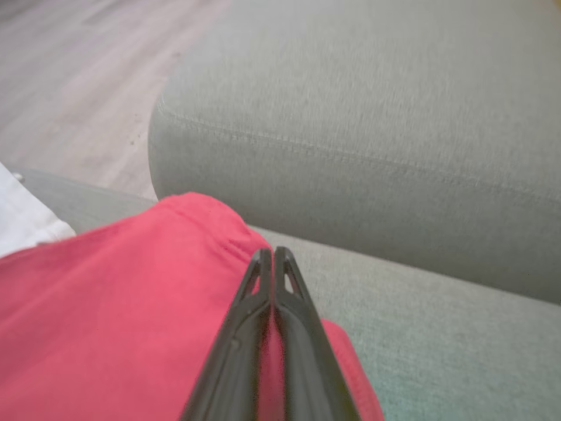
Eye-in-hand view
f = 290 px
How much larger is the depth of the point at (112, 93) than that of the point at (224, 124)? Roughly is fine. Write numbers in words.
Sixty-three centimetres
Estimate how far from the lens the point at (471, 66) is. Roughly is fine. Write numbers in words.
Thirty-two centimetres
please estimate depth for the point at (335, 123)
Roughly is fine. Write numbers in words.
Twenty-eight centimetres
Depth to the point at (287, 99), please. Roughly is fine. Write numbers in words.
Thirty centimetres
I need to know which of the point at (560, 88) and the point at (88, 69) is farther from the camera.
The point at (88, 69)
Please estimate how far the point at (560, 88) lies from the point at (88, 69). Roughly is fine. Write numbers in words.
One hundred twenty-six centimetres
